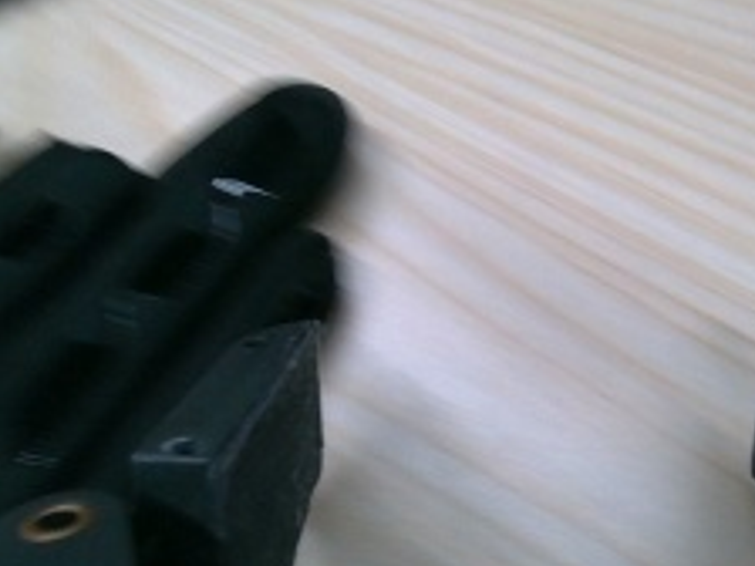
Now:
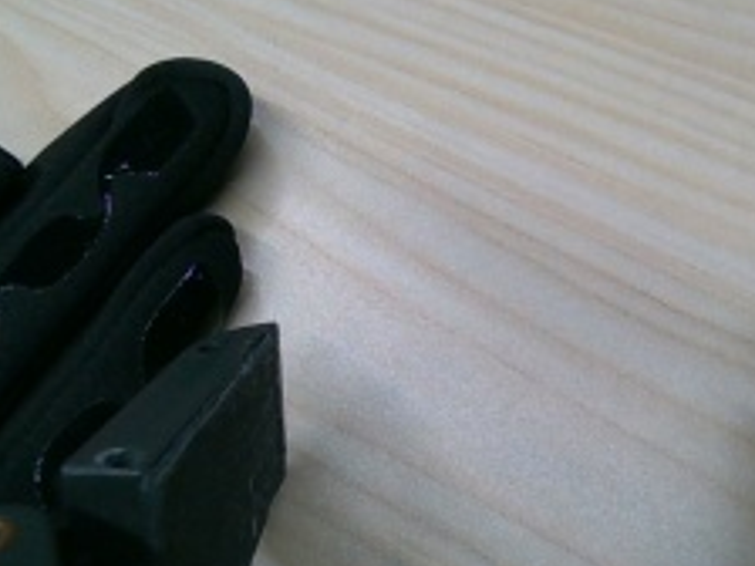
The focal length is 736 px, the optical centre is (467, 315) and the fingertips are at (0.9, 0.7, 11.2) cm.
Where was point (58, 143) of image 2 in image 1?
[183, 161]
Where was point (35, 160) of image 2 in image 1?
[163, 177]
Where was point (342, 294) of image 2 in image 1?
[417, 304]
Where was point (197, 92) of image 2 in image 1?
[305, 115]
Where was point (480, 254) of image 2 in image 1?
[532, 260]
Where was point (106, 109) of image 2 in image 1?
[227, 132]
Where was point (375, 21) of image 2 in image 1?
[471, 52]
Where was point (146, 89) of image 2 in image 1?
[262, 112]
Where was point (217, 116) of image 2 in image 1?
[320, 136]
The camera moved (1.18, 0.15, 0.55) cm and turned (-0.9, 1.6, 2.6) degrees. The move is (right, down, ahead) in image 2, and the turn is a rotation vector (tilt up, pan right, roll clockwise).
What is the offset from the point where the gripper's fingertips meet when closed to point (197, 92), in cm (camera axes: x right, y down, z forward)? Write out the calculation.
Same point in image 1: (305, 115)
Lens distortion: small
Without the rotation = (305, 115) rotated by (0.9, -1.6, -2.6) degrees = (273, 109)
Shift in x = 273 - 197 = 76 px
Pixels from centre = 273 - 467 = -194 px
Depth = (focal length * move right - pixels from centre * move ahead) / shift = (736 * 1.18 - (-194) * 0.55) / 76 = (868.48 - (-106.7)) / 76 = 975.18 / 76 = 12.8 cm
Right of the camera = (x - centre x) * depth / focal length = (197 - 467) * 12.8 / 736 = -4.7 cm
Down from the camera = (y - centre y) * depth / focal length = (92 - 315) * 12.8 / 736 = -3.9 cm
Offset = (right, down, depth) - fingertips = (-4.7, -3.9, 12.8) - (0.9, 0.7, 11.2) = (-5.6, -4.6, 1.6) cm
Would the fingertips close on that exact spot? no
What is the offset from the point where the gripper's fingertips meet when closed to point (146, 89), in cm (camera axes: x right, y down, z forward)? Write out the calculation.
Same point in image 1: (262, 112)
Lens distortion: small
Without the rotation = (262, 112) rotated by (0.9, -1.6, -2.6) degrees = (229, 108)
Shift in x = 229 - 146 = 83 px
Pixels from centre = 229 - 467 = -238 px
Depth = (focal length * move right - pixels from centre * move ahead) / shift = (736 * 1.18 - (-238) * 0.55) / 83 = (868.48 - (-130.9)) / 83 = 999.38 / 83 = 12.0 cm
Right of the camera = (x - centre x) * depth / focal length = (146 - 467) * 12.0 / 736 = -5.2 cm
Down from the camera = (y - centre y) * depth / focal length = (89 - 315) * 12.0 / 736 = -3.7 cm
Offset = (right, down, depth) - fingertips = (-5.2, -3.7, 12.0) - (0.9, 0.7, 11.2) = (-6.1, -4.4, 0.8) cm
Would the fingertips close on that exact spot? no
